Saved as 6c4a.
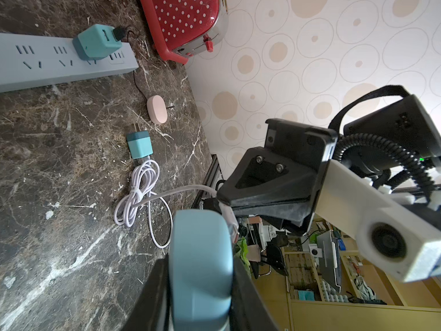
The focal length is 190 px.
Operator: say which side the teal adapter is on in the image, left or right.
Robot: Left.
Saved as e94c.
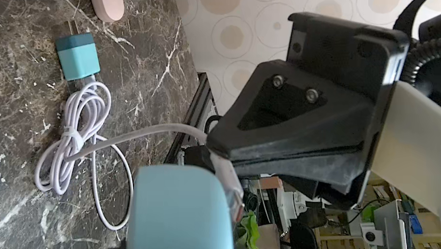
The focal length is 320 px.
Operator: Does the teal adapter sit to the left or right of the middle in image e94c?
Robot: Left.
